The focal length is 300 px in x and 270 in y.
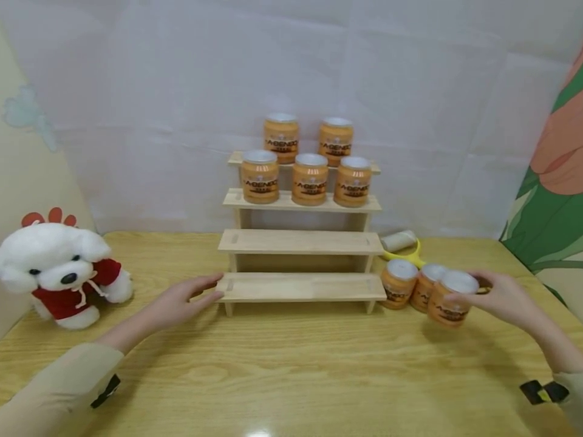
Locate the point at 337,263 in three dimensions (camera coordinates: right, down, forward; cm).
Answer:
(10.5, 11.4, 66.6)

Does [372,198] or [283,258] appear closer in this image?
[372,198]

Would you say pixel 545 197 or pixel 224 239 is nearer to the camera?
pixel 224 239

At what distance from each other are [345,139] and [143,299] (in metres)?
0.487

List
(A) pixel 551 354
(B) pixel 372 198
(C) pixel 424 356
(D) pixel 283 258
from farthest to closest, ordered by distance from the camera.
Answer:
(D) pixel 283 258 > (B) pixel 372 198 > (C) pixel 424 356 > (A) pixel 551 354

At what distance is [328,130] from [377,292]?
1.137 feet

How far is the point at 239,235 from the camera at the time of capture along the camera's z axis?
1.847 ft

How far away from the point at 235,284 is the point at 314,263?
197 mm

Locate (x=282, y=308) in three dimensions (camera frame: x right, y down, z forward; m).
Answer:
(-0.015, 0.181, 0.543)

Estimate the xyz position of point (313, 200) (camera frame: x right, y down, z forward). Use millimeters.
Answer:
(42, -36, 548)

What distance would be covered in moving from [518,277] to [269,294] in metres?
0.581

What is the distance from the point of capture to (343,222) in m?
0.728

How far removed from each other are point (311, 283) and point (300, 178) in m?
0.211

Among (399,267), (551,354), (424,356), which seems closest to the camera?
(551,354)

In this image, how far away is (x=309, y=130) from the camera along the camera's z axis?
0.609 meters

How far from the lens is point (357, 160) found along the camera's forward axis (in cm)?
53.4

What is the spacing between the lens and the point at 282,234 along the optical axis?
56.5 cm

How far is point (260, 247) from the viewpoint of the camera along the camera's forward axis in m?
0.541

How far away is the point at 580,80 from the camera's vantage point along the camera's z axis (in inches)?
20.96

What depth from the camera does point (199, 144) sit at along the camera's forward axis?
0.645 m

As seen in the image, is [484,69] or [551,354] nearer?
[551,354]

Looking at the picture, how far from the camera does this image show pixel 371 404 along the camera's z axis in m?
0.409

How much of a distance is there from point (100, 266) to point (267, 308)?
0.290 metres
